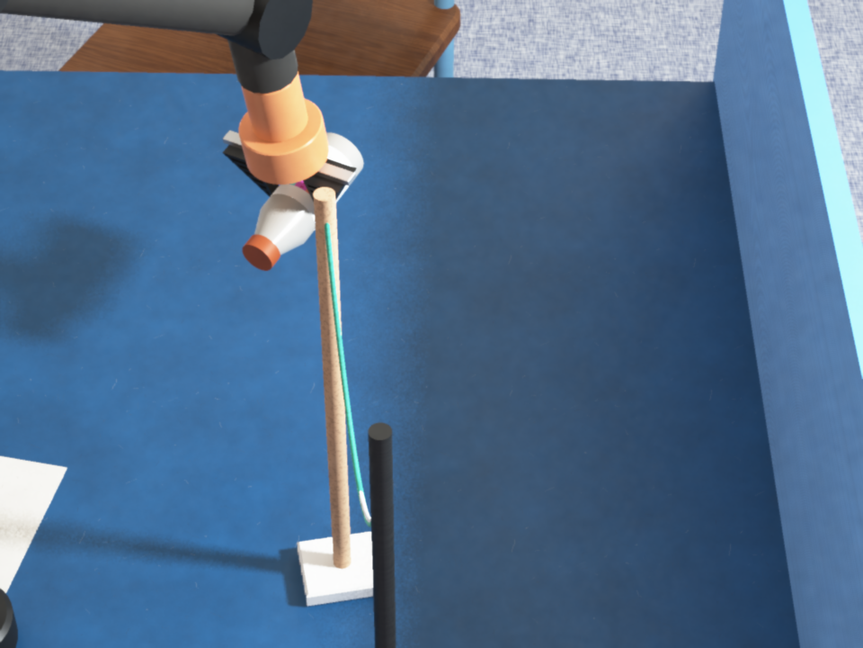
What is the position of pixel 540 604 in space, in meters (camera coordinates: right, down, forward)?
(0.088, 0.226, 1.472)

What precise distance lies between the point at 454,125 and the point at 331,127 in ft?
0.428

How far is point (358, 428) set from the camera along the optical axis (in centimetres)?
161.2

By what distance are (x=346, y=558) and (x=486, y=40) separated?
6.214 ft

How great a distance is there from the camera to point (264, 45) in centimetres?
137.8

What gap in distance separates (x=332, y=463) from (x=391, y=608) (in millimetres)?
244

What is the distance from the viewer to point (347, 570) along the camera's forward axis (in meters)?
1.478

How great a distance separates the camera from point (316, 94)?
1972 millimetres

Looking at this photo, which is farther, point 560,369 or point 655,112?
point 655,112

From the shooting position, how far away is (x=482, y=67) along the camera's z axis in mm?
3167

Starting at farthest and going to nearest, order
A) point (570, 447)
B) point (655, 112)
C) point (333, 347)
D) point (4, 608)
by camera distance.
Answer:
point (655, 112) → point (570, 447) → point (4, 608) → point (333, 347)

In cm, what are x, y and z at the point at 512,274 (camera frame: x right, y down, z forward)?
(7.9, -4.7, 176.1)

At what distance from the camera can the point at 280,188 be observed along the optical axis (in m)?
1.557

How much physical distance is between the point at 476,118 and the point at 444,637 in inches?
26.86

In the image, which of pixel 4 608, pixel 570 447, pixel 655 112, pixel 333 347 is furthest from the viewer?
pixel 655 112

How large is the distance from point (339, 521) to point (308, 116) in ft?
1.094

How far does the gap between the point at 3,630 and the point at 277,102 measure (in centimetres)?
46.4

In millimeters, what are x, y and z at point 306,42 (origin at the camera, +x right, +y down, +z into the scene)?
(-167, -373, 2419)

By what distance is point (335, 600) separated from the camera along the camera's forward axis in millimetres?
1470

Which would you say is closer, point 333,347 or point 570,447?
point 333,347

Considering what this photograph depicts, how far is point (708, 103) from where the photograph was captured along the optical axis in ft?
6.437

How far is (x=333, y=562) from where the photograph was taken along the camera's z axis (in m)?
1.483
